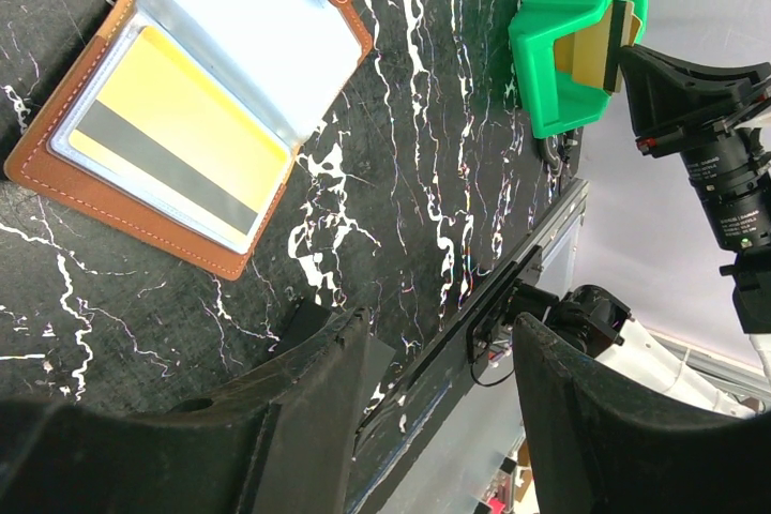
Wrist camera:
The gripper needs to line up with the card holder at pixel (35, 168); what side-to-side move does that take? Answer in a sentence.
To line the gripper up with the card holder at pixel (35, 168), it needs to move 0.138 m to the left.
Robot self-check: advance 0.03 m in gripper direction; still short of the card holder at pixel (35, 168)?
Yep.
